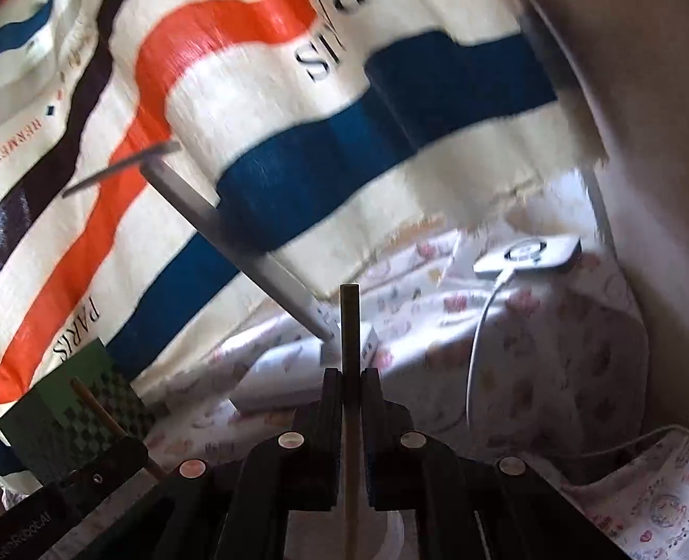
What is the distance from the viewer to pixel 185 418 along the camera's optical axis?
0.31 metres

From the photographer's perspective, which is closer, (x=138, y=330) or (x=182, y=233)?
(x=182, y=233)

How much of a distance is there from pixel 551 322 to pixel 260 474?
0.808ft

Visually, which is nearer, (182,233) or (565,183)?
(565,183)

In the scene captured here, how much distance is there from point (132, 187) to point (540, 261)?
1.315 ft

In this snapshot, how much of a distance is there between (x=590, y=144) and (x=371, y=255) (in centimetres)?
18.9

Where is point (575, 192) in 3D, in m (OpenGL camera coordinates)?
(0.217, 0.086, -0.239)

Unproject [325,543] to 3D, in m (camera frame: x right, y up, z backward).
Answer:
(-0.015, -0.192, -0.177)

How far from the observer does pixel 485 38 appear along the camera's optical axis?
0.17 meters

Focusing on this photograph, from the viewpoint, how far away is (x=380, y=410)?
89 mm

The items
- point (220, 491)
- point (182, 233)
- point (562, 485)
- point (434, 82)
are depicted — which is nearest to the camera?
point (220, 491)

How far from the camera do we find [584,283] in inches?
8.28

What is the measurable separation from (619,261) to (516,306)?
0.395 ft

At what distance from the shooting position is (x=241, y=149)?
7.29 inches

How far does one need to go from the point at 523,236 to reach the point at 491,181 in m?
0.18

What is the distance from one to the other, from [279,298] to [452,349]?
13.6cm

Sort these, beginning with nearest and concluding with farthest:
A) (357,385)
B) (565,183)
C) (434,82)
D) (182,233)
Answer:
(357,385)
(434,82)
(565,183)
(182,233)

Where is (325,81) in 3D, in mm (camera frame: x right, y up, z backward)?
(-16, 162, -226)

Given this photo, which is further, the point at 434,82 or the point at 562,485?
the point at 562,485

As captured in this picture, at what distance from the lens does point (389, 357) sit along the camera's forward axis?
0.804 feet

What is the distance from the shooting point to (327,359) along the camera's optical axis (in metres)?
0.23

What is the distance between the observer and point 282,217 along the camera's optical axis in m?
0.20

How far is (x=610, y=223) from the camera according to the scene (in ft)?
0.68
